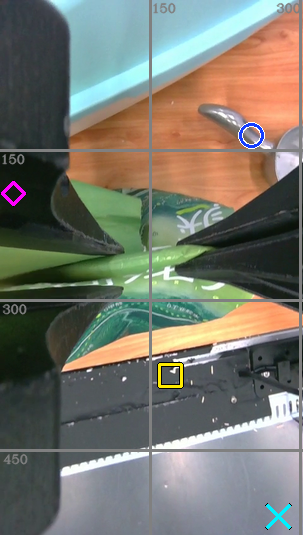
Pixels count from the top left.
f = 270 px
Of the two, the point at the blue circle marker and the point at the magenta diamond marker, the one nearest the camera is the point at the magenta diamond marker.
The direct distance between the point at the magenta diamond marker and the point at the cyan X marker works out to 21.5 in.
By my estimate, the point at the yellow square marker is 13.6 in from the camera.
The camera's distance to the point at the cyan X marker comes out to 15.4 in.
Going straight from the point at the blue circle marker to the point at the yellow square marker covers 11.7 in.
